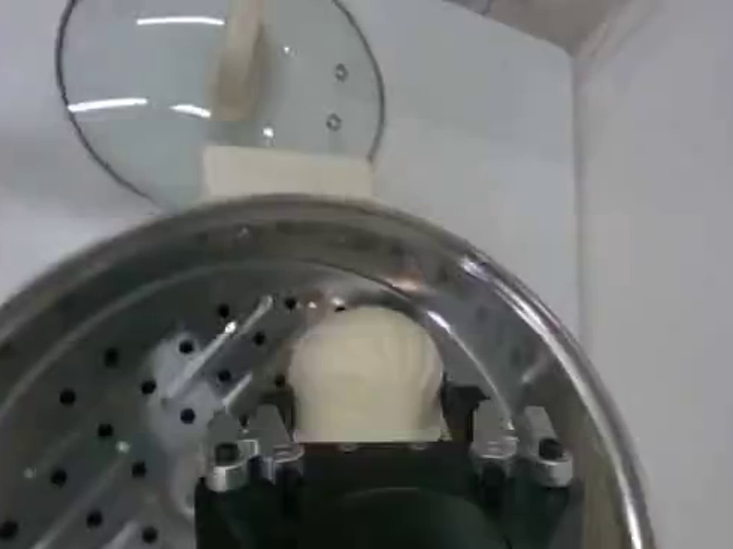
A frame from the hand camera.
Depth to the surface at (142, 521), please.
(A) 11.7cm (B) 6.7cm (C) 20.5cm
C
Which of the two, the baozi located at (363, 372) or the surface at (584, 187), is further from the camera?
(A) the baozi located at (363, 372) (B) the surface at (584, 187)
B
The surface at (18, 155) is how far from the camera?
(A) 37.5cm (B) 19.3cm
A
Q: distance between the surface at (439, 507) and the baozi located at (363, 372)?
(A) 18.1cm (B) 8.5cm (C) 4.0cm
B
